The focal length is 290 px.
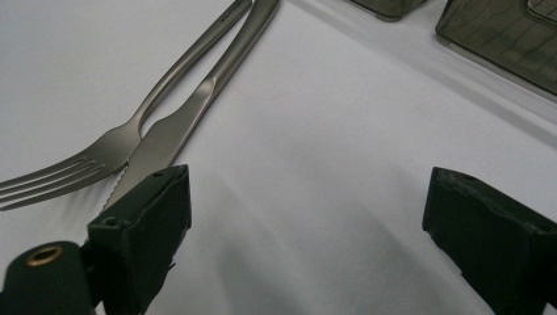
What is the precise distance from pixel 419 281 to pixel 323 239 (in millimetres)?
36

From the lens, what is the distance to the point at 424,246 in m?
0.108

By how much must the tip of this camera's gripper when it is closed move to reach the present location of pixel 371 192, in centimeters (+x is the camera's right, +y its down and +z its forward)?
(3.1, 0.8, 0.9)

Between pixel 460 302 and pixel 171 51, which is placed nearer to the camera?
pixel 460 302

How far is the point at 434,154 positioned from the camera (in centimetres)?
13.1

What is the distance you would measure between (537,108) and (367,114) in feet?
0.285

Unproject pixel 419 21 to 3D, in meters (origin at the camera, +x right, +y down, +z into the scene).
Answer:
(0.094, -0.090, 0.189)

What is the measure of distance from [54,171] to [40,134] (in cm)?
3.1

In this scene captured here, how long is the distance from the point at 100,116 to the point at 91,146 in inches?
0.86

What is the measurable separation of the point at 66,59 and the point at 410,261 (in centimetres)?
22.2

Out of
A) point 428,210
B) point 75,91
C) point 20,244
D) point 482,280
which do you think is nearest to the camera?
point 482,280

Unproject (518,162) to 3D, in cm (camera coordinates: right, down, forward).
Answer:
(10.8, 0.2, 12.7)

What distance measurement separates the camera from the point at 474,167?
0.126m

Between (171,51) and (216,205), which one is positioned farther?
(171,51)

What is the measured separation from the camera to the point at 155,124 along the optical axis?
0.467 ft

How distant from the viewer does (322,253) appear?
108 millimetres

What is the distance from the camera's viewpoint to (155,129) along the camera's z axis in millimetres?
140

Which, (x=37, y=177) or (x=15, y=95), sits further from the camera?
(x=15, y=95)

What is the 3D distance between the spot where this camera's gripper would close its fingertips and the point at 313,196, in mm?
15

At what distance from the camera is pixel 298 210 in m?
0.118

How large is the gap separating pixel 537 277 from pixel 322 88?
0.396 feet

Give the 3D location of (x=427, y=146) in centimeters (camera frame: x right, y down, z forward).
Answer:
(7.0, -0.5, 13.4)

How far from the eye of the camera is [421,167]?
0.417 feet

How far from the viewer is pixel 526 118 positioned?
0.141 meters

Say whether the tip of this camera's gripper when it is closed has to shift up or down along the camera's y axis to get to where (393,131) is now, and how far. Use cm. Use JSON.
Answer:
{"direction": "up", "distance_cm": 1.9}

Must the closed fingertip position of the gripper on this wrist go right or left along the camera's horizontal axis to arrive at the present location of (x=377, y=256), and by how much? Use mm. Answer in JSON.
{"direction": "right", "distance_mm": 28}

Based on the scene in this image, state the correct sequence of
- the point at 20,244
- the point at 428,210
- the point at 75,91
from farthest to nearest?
the point at 75,91 → the point at 20,244 → the point at 428,210
